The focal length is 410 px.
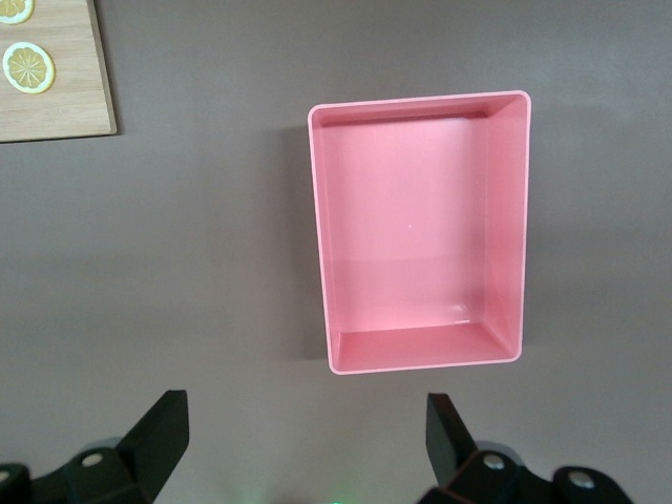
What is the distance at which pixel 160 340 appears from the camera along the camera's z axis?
0.601 meters

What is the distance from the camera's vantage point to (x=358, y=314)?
1.949ft

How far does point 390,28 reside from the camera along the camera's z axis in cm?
50.4

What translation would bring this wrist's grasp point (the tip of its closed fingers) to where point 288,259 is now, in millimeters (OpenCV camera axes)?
(-60, -51, 410)

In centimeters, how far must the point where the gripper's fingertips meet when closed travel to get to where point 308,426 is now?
52.2

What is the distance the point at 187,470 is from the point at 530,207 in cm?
66.8

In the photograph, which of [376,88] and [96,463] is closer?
[96,463]

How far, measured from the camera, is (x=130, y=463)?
0.112 meters

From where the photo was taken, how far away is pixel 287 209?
556 millimetres

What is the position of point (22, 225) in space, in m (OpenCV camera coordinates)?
(-0.438, -0.039, 0.557)

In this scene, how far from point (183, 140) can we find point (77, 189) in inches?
6.42

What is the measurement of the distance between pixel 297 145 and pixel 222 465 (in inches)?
20.46

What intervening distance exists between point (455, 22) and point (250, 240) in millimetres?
386

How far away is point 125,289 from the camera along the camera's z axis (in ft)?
1.907

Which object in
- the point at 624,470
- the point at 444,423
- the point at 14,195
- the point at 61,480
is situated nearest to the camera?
the point at 61,480

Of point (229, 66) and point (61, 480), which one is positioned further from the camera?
point (229, 66)

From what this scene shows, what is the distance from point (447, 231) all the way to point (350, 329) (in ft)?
0.652

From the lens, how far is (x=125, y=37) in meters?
0.503

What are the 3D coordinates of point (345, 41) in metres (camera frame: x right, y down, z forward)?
(0.009, -0.266, 0.507)

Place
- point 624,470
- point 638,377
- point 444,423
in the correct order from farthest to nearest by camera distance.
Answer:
point 624,470
point 638,377
point 444,423

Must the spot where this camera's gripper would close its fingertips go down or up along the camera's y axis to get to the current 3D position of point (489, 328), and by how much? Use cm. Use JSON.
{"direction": "down", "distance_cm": 4.6}

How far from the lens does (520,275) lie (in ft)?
1.579

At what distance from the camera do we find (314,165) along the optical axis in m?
0.442

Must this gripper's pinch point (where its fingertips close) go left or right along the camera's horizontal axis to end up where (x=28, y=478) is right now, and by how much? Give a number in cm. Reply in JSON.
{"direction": "left", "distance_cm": 7.8}

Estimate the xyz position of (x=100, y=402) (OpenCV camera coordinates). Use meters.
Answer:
(-0.370, 0.231, 0.625)

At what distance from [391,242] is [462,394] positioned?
0.269 m
